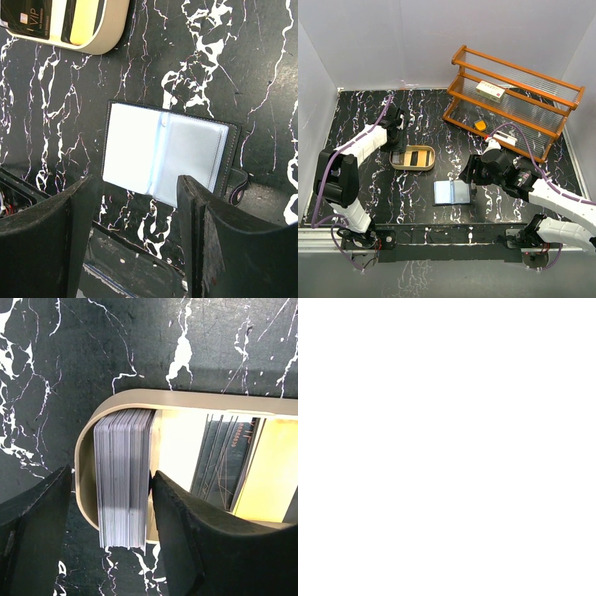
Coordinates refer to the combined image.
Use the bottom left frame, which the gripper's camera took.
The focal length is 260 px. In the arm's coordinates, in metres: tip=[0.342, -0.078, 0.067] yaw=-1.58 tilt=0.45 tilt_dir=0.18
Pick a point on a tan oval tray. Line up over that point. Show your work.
Tan oval tray: at (84, 478)
Spot straight below the gripper: (110, 473)
Error right in the image ≈ -0.017 m
Error up in the image ≈ -0.007 m
Image right, in the arm's axes = (cos(yaw), sin(yaw)) = (cos(-1.58), sin(-1.58)) = (-0.009, -1.000)
Image up, in the arm's axes = (-sin(yaw), cos(yaw)) = (1.000, -0.009)
Move = error right × image right + error up × image up = -0.017 × (-0.009, -1.000) + (-0.007) × (1.000, -0.009) = (-0.007, 0.017) m
Target = tip + move = (0.342, -0.078) + (-0.007, 0.017) = (0.335, -0.061) m
Length of the move = √((-0.007)² + 0.017²) = 0.018 m
Lined up before the move (within 0.02 m)? 0.018 < 0.02, so yes
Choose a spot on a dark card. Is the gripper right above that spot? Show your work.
Dark card: at (223, 458)
Spot straight below the gripper: (110, 473)
Error right in the image ≈ 0.078 m
Error up in the image ≈ -0.010 m (measured parallel to the ground, though from here the point appears above the landing spot)
Image right, in the arm's axes = (cos(yaw), sin(yaw)) = (cos(-1.58), sin(-1.58)) = (-0.009, -1.000)
Image up, in the arm's axes = (-sin(yaw), cos(yaw)) = (1.000, -0.009)
Move = error right × image right + error up × image up = 0.078 × (-0.009, -1.000) + (-0.010) × (1.000, -0.009) = (-0.011, -0.078) m
Target = tip + move = (0.342, -0.078) + (-0.011, -0.078) = (0.331, -0.156) m
Length of the move = √((-0.011)² + (-0.078)²) = 0.079 m
Lined up (within 0.02 m)? 0.079 ≥ 0.02, so no
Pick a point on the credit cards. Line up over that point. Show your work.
Credit cards: at (122, 475)
Spot straight below the gripper: (110, 473)
Error right in the image ≈ 0.008 m
Error up in the image ≈ 0.008 m
Image right, in the arm's axes = (cos(yaw), sin(yaw)) = (cos(-1.58), sin(-1.58)) = (-0.009, -1.000)
Image up, in the arm's axes = (-sin(yaw), cos(yaw)) = (1.000, -0.009)
Move = error right × image right + error up × image up = 0.008 × (-0.009, -1.000) + 0.008 × (1.000, -0.009) = (0.008, -0.008) m
Target = tip + move = (0.342, -0.078) + (0.008, -0.008) = (0.350, -0.086) m
Length of the move = √(0.008² + (-0.008)²) = 0.011 m
Lined up before the move (within 0.02 m)? 0.011 < 0.02, so yes
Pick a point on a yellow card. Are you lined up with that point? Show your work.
Yellow card: at (275, 472)
Spot straight below the gripper: (110, 473)
Error right in the image ≈ 0.113 m
Error up in the image ≈ -0.015 m
Image right, in the arm's axes = (cos(yaw), sin(yaw)) = (cos(-1.58), sin(-1.58)) = (-0.009, -1.000)
Image up, in the arm's axes = (-sin(yaw), cos(yaw)) = (1.000, -0.009)
Move = error right × image right + error up × image up = 0.113 × (-0.009, -1.000) + (-0.015) × (1.000, -0.009) = (-0.016, -0.113) m
Target = tip + move = (0.342, -0.078) + (-0.016, -0.113) = (0.326, -0.191) m
Length of the move = √((-0.016)² + (-0.113)²) = 0.114 m
Lined up (within 0.02 m)? 0.114 ≥ 0.02, so no
